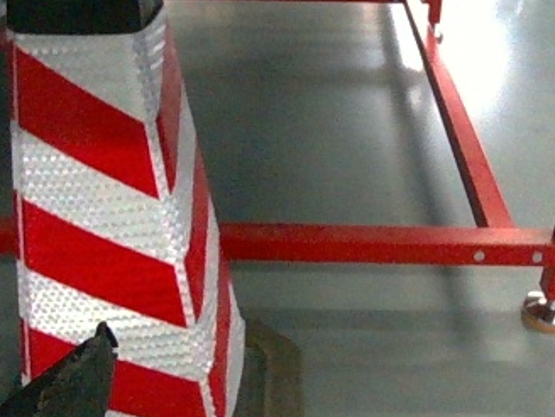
Q1. Quick one: depth of pixel (170, 180)? Tell me briefly.
A1. About 57.7 centimeters.

Q2. I'd like to know which is nearer the camera: pixel (527, 361) or pixel (190, 183). Tell me briefly.
A2. Pixel (190, 183) is in front.

Q3. the depth at pixel (413, 88)? Tell me briefly.
A3. Depth: 178.1 centimeters.

Q4. From where this photo was taken, how far away is pixel (449, 109)? Tell me briefly.
A4. I'd say 128.8 centimeters.

Q5. Along the viewing direction, how far away is pixel (63, 226)? Tell me briefly.
A5. Roughly 58.6 centimeters from the viewpoint.

Q6. Distance, pixel (31, 53) to pixel (63, 226)? Tell me briefly.
A6. The distance is about 14.6 centimeters.

Q7. What distance separates pixel (31, 53) from the camera? Tell me briefly.
A7. 52.8 centimeters or so.

Q8. How far do you reckon pixel (170, 180) is from pixel (413, 88)? Tell me briefly.
A8. roughly 132.0 centimeters

